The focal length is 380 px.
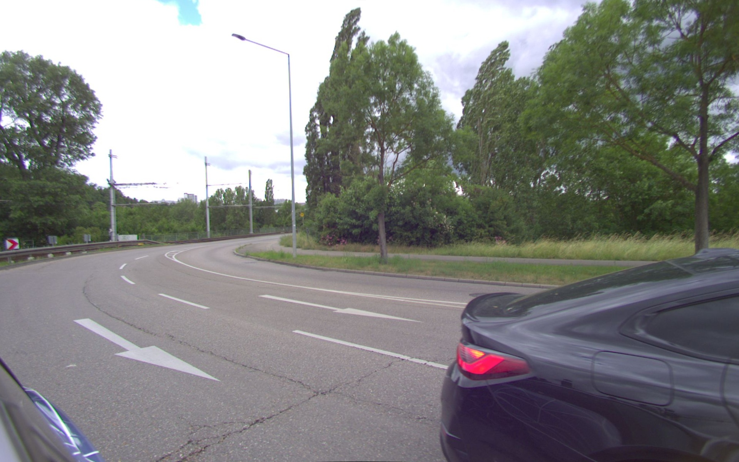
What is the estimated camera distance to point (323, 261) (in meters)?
18.9

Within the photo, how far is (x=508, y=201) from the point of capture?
87.3ft

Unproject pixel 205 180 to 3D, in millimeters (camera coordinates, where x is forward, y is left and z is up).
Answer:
(61860, 25478, 7646)

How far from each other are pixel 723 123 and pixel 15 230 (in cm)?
6653

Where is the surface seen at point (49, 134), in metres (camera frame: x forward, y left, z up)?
(50.12, 40.95, 12.06)

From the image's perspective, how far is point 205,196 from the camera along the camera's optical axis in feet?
203

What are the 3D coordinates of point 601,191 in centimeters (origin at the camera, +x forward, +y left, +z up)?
(4281, -2654, 417)

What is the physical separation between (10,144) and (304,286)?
189 feet

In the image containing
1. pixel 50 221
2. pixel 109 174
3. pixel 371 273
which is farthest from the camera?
pixel 50 221

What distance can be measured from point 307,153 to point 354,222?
24.7 meters

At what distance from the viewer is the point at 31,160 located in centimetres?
5391

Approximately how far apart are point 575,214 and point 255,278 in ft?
121

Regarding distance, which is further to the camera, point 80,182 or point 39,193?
point 80,182

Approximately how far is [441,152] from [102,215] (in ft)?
221

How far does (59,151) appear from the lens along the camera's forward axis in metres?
54.0

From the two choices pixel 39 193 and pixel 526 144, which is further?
pixel 39 193

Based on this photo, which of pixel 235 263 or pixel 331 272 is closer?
pixel 331 272

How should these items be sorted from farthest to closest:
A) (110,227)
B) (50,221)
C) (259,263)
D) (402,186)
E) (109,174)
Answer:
(110,227)
(50,221)
(109,174)
(402,186)
(259,263)

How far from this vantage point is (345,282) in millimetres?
13028

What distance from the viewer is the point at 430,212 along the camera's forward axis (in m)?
24.4

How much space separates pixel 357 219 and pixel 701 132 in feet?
59.5

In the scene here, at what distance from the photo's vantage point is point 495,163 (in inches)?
1712

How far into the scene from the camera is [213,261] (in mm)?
22559
